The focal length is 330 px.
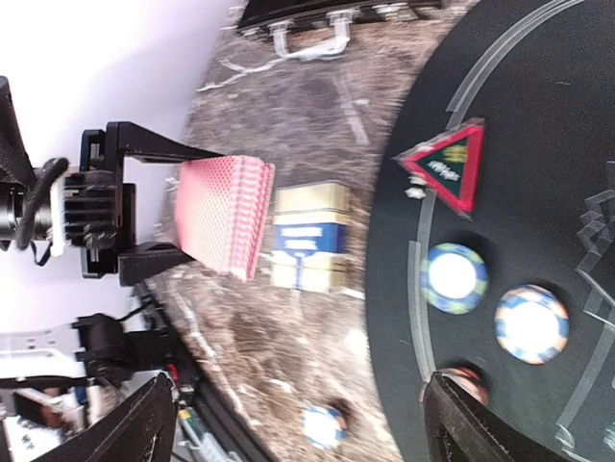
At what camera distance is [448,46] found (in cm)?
21.5

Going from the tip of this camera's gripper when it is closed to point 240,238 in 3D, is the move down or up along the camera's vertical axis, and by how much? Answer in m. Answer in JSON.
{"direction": "up", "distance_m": 0.049}

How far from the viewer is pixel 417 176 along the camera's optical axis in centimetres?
22.8

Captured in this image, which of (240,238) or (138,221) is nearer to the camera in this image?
(240,238)

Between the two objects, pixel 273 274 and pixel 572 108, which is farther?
pixel 273 274

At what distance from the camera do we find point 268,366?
1.039 ft

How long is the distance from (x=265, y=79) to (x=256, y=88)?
0.018m

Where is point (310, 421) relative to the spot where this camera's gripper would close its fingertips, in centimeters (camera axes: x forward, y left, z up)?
(15.3, -1.0, -10.8)

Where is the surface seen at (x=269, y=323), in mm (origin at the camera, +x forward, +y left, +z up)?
(323, 30, -93)

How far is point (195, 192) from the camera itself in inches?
8.03

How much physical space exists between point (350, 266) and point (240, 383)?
0.651 ft

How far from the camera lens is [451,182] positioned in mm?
207

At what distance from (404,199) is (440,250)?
2.17 inches

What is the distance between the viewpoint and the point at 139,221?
0.567m

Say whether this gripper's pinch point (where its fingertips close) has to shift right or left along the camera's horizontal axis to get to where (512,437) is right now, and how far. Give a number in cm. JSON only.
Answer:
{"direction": "right", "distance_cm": 4.8}

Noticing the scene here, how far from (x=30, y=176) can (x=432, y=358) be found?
309 mm

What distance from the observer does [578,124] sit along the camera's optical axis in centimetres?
14.8

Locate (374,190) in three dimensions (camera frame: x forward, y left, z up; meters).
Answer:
(0.257, -0.060, 0.033)

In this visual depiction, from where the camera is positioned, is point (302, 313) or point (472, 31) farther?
point (302, 313)

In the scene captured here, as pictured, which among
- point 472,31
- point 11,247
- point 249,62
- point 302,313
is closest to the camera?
point 472,31

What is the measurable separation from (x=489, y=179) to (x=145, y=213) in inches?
21.89

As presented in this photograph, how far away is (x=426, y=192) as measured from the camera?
22.3 cm

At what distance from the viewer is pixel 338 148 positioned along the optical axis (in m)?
0.286

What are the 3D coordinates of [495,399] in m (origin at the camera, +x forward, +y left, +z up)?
(0.168, -0.127, -0.109)

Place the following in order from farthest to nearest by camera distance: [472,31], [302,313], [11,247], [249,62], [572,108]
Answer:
[11,247] > [249,62] > [302,313] > [472,31] > [572,108]

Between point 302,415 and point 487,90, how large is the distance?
315 millimetres

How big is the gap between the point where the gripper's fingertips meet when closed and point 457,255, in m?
0.139
